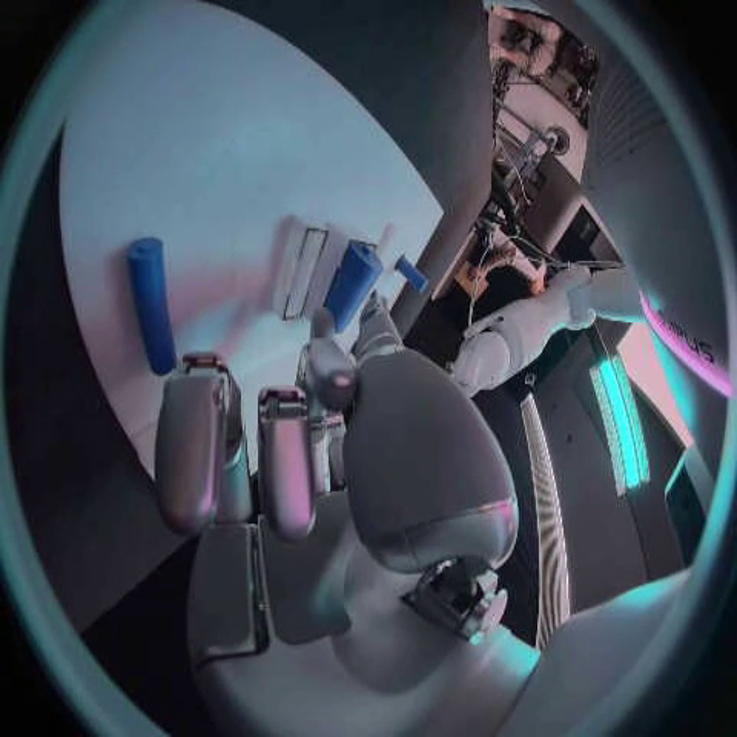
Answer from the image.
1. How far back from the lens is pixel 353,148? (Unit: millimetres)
Approx. 99 millimetres
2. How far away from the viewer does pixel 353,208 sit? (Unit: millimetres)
Approx. 135 millimetres
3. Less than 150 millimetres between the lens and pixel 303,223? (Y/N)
Y
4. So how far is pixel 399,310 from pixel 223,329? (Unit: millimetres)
Approx. 395 millimetres
